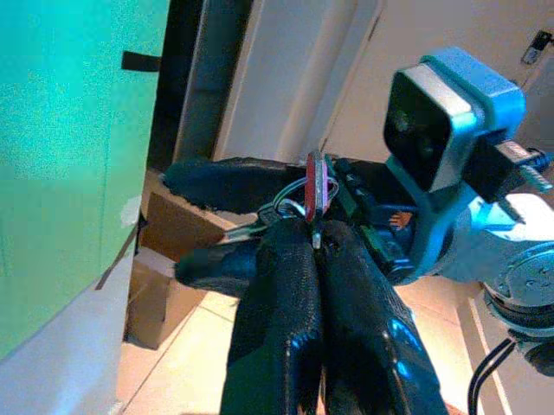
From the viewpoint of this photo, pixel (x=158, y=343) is 925 millimeters away.
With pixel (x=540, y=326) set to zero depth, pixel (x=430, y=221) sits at -87 millimeters.
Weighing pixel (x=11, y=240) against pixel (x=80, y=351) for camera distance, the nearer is pixel (x=11, y=240).
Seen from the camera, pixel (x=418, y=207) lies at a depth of 141 millimeters.
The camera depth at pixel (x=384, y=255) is 128 millimeters.
